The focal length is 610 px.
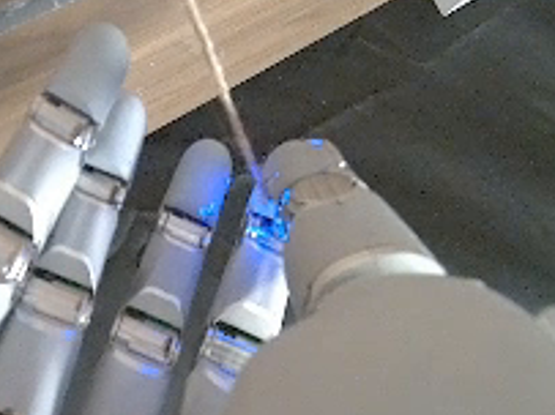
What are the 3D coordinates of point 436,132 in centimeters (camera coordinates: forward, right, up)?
(74.6, 16.2, 6.9)

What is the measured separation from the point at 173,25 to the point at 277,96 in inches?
10.86

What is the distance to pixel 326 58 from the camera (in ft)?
2.366

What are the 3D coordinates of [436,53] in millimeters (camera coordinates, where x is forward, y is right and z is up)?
(793, 167, 155)

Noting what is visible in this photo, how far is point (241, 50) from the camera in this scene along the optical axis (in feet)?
1.801

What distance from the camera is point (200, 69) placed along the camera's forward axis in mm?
515

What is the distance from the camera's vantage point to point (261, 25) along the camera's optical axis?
1.754 feet

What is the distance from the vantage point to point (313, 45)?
2.360 ft

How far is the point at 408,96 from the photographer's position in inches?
29.54

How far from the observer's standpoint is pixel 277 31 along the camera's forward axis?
0.583m

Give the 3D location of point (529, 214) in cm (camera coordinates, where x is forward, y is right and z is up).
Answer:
(75.7, 26.3, -1.5)

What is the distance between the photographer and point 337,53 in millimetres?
731

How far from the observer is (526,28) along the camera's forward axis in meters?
0.864
